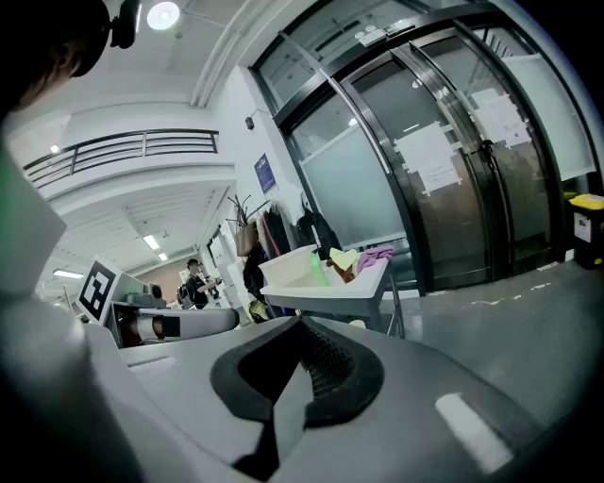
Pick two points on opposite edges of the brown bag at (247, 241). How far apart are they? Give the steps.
Actual size ≈ 30.7 cm
Edge pixels: (247, 224), (247, 255)
Apparent size = 255 − 224 = 31 px
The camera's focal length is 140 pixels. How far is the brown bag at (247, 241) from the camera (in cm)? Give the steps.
Distance from the camera = focal length × actual size / apparent size = 140 × 30.7 / 31 = 138.6 cm
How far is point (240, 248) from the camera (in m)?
1.449
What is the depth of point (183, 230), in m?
3.537
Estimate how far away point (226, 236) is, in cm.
224.0
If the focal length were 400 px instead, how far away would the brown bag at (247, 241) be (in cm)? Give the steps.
Distance from the camera = focal length × actual size / apparent size = 400 × 30.7 / 31 = 396.1 cm
